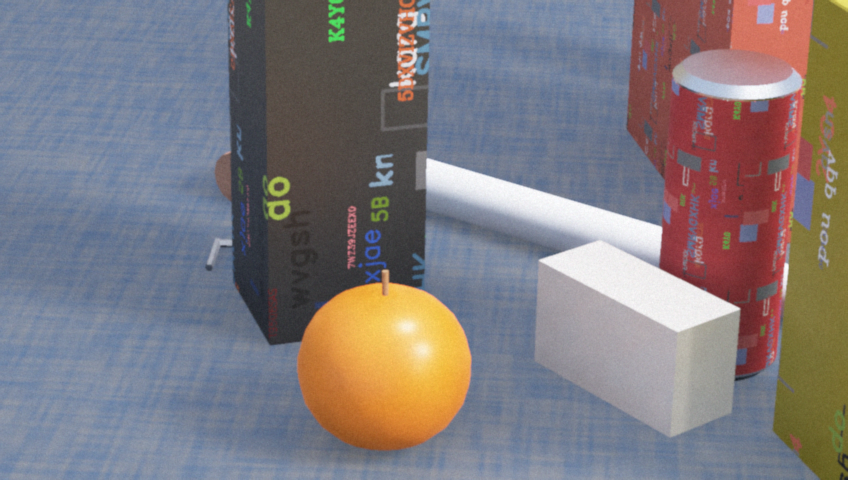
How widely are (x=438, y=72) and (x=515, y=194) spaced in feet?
0.798

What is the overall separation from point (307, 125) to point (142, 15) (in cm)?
47.6

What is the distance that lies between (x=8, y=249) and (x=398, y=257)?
20.6cm

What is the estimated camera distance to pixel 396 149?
0.933 metres

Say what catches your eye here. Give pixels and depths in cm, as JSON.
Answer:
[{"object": "can", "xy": [732, 188], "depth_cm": 88.8}]

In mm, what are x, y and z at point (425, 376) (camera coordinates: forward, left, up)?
(838, -1, -52)

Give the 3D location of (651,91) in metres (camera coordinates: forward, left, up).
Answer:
(1.145, -0.120, 0.078)

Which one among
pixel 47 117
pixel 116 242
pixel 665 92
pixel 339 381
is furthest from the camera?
pixel 47 117

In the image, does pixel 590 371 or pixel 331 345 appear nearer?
pixel 331 345

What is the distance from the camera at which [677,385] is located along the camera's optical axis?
0.876 m

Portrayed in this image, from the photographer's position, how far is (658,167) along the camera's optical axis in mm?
1141

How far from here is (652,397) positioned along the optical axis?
2.910 feet

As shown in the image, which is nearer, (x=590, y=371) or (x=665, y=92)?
(x=590, y=371)

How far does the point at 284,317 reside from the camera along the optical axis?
94.9cm

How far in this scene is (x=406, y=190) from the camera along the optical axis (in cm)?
94.3

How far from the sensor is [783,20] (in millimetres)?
1013

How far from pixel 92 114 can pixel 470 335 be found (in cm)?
33.5

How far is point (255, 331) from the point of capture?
0.965 m
